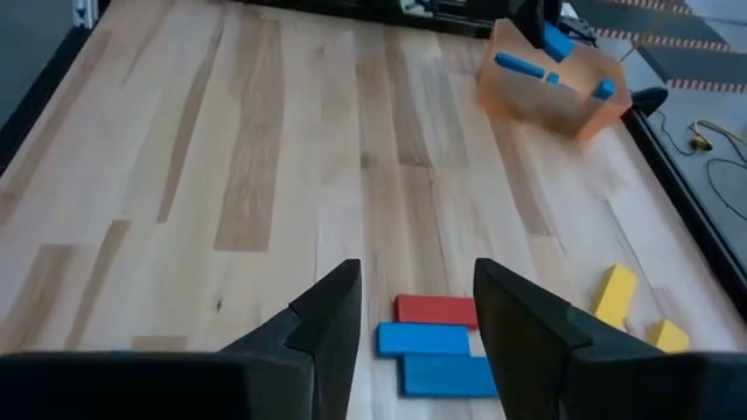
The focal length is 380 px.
How far does the blue block @ (405, 338) sit from the gripper fingertips? A rough figure will do.
about 0.21 m
How far does the red block @ (428, 309) sit from the gripper fingertips? A rough figure will do.
about 0.22 m
How far does the yellow block @ (613, 303) sit from the gripper fingertips? A rough figure will do.
about 0.34 m
